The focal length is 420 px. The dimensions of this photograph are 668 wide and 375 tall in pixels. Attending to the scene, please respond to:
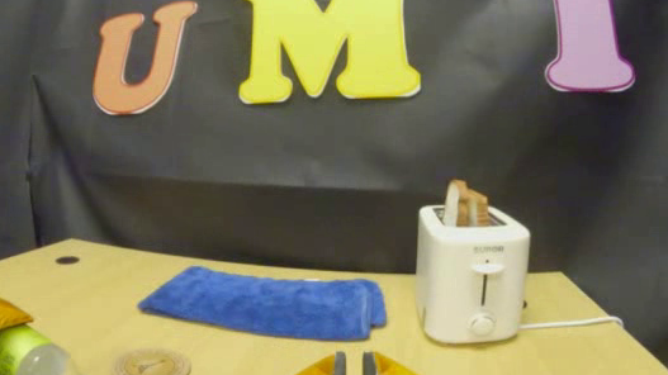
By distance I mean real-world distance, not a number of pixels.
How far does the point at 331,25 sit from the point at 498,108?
345 mm

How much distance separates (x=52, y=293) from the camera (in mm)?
580

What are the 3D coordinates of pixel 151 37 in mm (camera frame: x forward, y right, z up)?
(842, -441, 400)

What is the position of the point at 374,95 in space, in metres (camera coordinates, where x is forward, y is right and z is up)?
(0.677, 0.069, 0.178)

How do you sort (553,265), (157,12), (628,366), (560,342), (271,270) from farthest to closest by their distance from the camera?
(157,12)
(271,270)
(553,265)
(560,342)
(628,366)

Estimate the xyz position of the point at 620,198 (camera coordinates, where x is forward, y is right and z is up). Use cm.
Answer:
(54.3, 46.3, -2.4)

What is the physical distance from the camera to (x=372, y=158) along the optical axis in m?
0.69

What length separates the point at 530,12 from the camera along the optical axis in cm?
55.0

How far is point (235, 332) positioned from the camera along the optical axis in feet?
1.68

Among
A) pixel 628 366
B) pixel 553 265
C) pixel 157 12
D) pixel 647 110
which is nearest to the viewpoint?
pixel 628 366

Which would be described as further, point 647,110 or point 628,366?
point 647,110

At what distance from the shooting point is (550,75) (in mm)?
543

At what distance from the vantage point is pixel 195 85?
0.80 meters

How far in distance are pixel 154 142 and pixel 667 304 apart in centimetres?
108.7

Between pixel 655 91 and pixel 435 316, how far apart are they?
52.0 centimetres

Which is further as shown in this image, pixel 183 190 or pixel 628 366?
pixel 183 190

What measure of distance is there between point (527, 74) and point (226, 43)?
583 millimetres

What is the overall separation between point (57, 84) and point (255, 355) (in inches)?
39.41

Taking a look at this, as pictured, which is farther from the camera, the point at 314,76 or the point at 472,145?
the point at 314,76

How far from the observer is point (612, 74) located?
1.631 ft

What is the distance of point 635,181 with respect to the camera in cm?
52.4

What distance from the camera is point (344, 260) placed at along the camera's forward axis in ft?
2.42

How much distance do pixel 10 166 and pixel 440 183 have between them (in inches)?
44.86
